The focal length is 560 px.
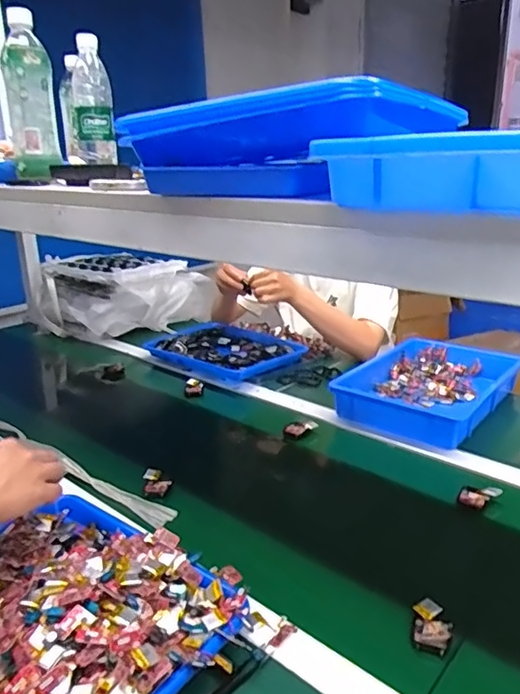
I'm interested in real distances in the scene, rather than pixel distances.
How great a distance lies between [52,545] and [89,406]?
626mm

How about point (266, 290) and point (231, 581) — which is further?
point (266, 290)

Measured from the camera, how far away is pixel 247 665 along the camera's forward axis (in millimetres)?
511

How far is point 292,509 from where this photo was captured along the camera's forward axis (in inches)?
60.67

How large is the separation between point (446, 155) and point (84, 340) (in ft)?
3.988

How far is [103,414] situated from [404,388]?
2.151 ft

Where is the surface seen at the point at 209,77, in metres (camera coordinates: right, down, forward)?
(-0.215, -1.144, 2.367)

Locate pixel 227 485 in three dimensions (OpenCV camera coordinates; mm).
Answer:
(-88, 369, 1497)

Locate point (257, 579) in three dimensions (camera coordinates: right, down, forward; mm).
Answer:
(-4, 355, 856)

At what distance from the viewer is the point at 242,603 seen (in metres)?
0.539

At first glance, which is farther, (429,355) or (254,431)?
(254,431)

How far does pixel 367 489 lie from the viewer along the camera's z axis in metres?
1.221

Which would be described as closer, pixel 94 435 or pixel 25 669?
pixel 25 669

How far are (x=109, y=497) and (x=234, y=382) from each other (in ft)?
1.330

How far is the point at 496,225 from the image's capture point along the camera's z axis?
1.077 feet

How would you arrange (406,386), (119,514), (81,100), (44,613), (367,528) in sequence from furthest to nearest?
(367,528)
(406,386)
(81,100)
(119,514)
(44,613)

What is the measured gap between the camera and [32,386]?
4.938 ft

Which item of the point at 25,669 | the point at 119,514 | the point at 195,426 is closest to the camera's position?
the point at 25,669

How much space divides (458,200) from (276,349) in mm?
864

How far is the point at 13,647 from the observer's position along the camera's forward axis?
0.468 metres

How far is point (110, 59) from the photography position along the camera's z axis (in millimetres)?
1877

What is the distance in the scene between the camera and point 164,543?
61.5 centimetres

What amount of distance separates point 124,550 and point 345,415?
1.560 ft
